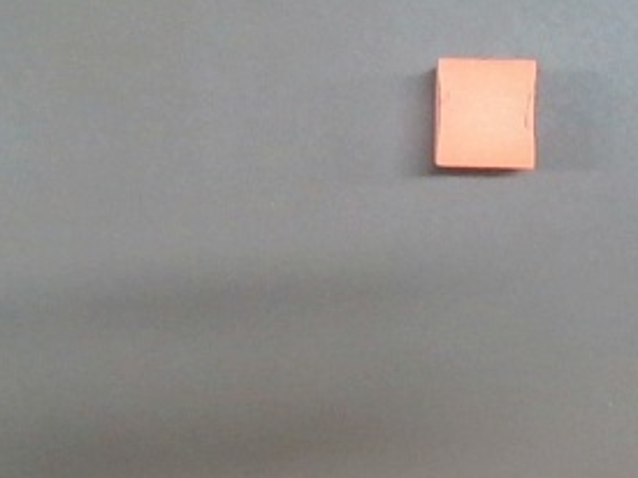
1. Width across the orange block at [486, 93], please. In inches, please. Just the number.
2
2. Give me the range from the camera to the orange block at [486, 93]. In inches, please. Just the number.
21
